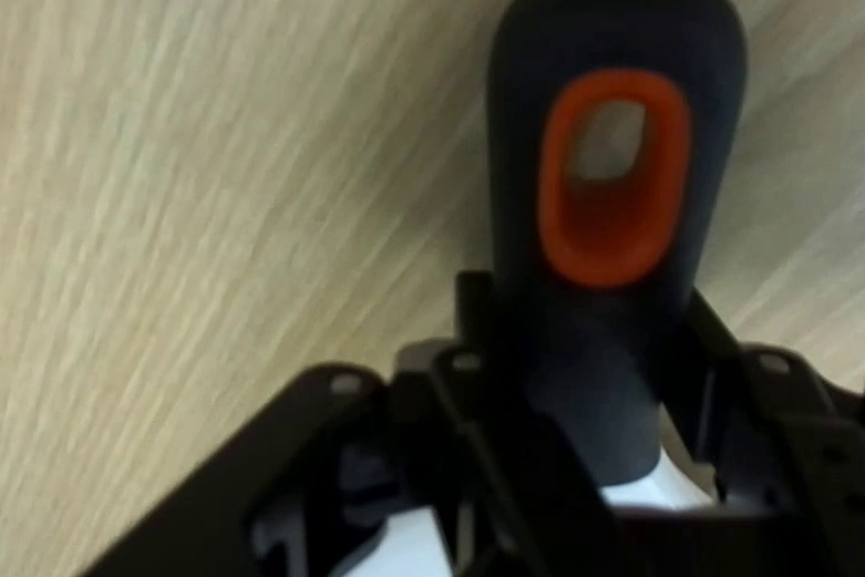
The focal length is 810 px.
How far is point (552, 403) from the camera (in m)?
0.148
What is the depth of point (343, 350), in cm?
20.3
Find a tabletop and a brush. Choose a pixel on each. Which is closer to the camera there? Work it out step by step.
Tabletop: at (72, 189), depth ≈ 17.4 cm
Brush: at (613, 239), depth ≈ 12.9 cm
Comparison: 12.9 < 17.4
Closer to the camera: brush
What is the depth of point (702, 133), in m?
0.115
